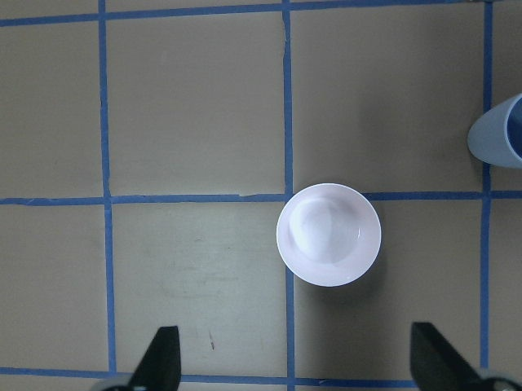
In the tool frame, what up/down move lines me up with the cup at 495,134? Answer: Move 95 mm up.
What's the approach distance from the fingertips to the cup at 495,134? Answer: I'd say 234 mm.
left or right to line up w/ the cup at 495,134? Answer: From what I can see, right.
